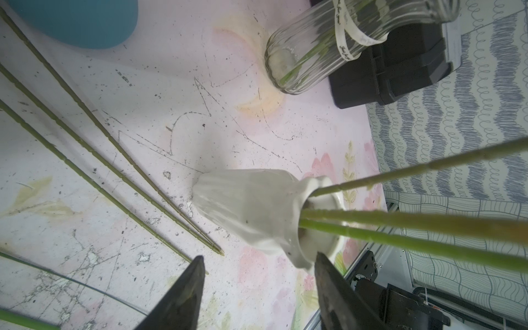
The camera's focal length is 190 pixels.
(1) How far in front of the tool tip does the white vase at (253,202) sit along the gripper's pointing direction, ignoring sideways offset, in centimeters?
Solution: It's 4 centimeters.
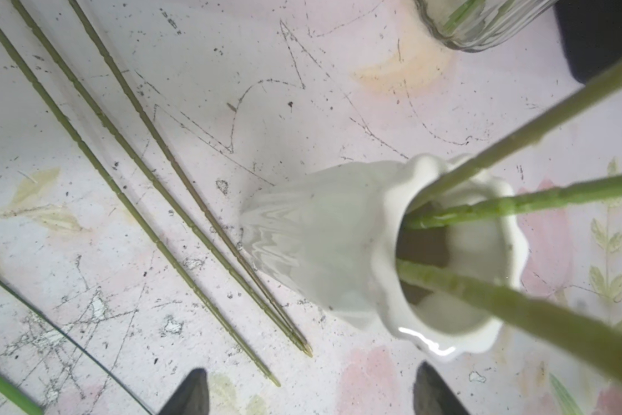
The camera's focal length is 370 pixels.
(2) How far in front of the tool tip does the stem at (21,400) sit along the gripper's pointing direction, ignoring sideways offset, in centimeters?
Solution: It's 7 centimeters.
